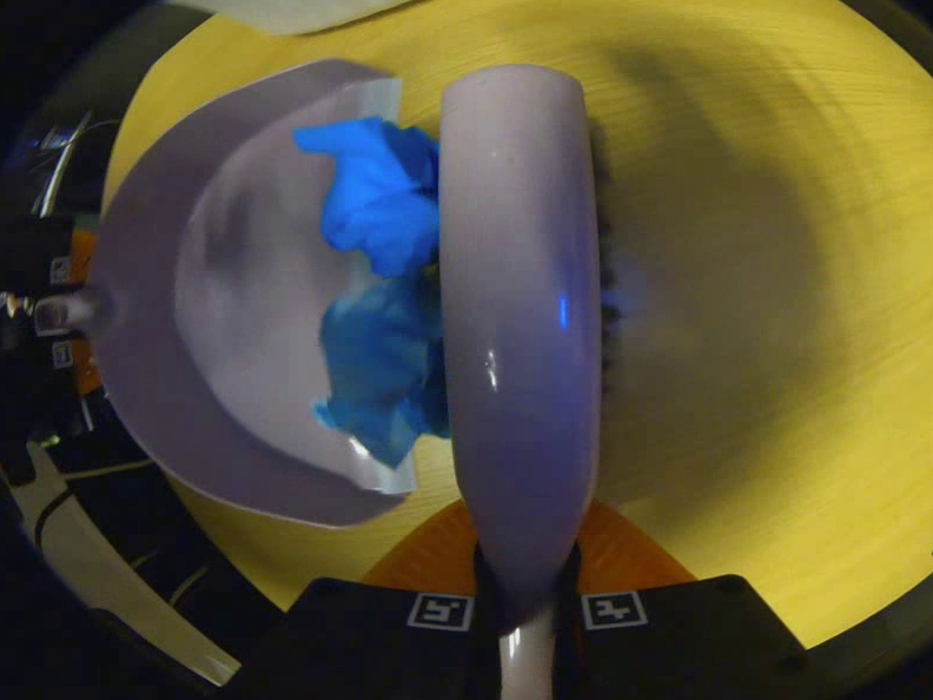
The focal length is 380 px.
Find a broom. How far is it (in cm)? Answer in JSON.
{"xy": [522, 302], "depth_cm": 7.9}
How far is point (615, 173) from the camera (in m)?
0.107
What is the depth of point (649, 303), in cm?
11.6
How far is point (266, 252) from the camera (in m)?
0.138
